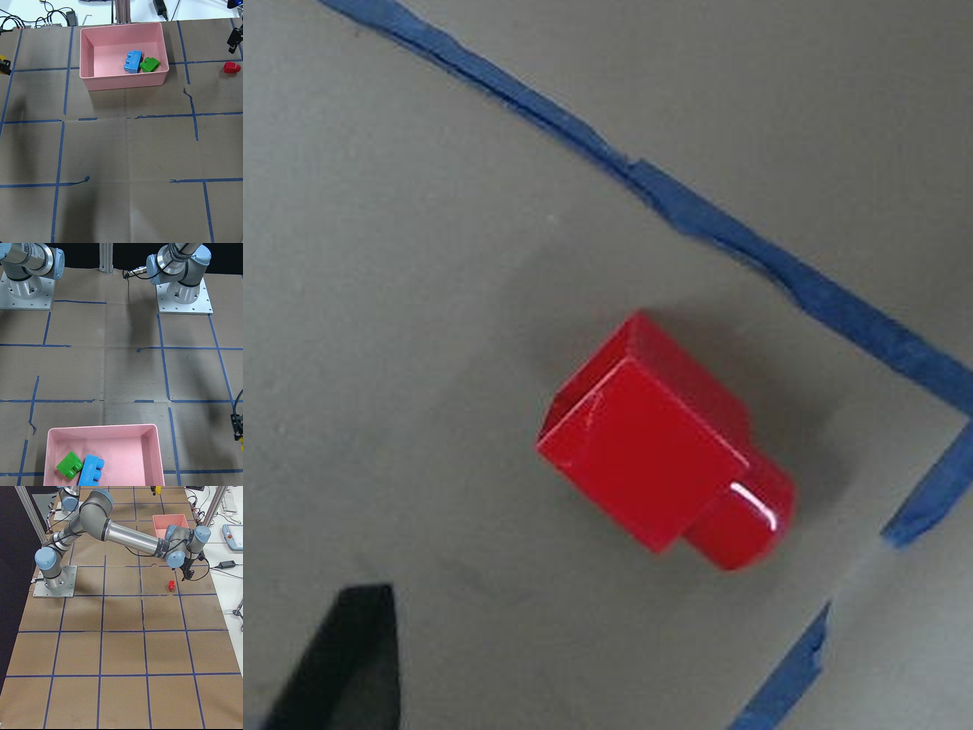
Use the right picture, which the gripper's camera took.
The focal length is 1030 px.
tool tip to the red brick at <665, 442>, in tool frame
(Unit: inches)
0.2 inches to the left, then 0.3 inches up, then 2.3 inches forward.
